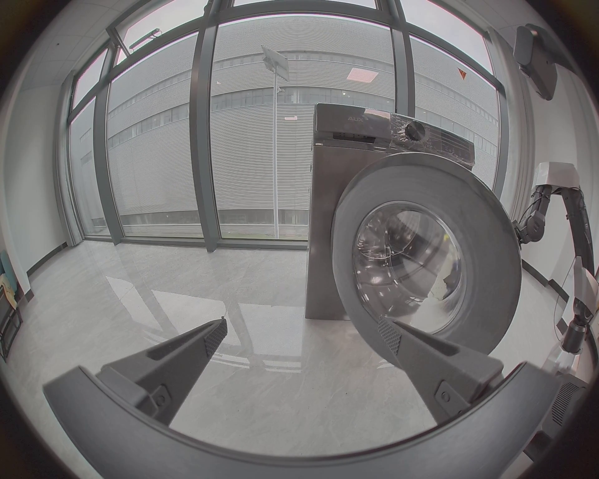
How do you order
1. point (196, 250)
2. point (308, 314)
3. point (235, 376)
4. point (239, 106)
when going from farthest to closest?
1. point (196, 250)
2. point (239, 106)
3. point (308, 314)
4. point (235, 376)

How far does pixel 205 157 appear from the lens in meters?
1.05

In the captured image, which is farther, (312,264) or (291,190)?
(291,190)

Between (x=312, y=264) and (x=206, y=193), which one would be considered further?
(x=206, y=193)

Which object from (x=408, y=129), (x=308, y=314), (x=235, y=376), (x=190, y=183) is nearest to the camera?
(x=408, y=129)

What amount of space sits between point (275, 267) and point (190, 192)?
959mm

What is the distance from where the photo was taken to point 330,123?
0.37 metres

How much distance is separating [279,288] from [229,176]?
0.92m

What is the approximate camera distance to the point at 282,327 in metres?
0.69

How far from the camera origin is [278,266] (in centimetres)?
113.2

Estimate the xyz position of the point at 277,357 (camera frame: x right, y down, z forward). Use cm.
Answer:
(-8.7, 46.6, 55.0)

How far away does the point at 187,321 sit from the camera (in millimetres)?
655

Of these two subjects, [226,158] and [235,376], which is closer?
[235,376]

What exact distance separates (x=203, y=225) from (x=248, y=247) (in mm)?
410

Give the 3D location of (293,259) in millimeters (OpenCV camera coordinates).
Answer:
(-47, 155, 1216)

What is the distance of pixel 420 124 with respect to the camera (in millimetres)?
339

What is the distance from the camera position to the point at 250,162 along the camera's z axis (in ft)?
3.67

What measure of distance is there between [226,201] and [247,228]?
282 millimetres

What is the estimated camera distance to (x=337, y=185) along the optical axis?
17.72 inches

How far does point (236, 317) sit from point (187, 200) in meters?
1.09

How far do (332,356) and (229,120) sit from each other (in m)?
1.55

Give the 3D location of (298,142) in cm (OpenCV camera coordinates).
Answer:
(-0.6, -68.7, 104.9)

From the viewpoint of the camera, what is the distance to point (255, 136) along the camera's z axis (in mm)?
1037
